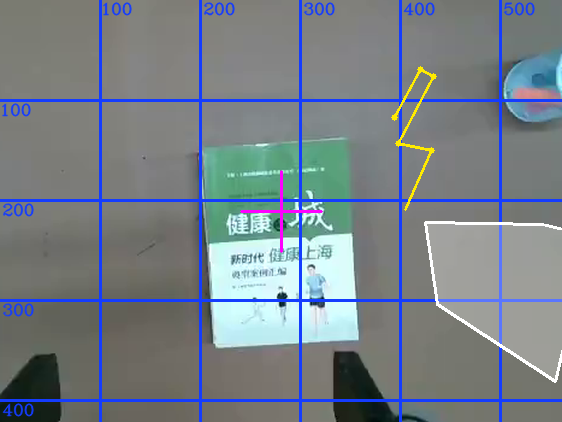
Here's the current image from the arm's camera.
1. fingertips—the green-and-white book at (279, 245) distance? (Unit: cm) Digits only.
40.7
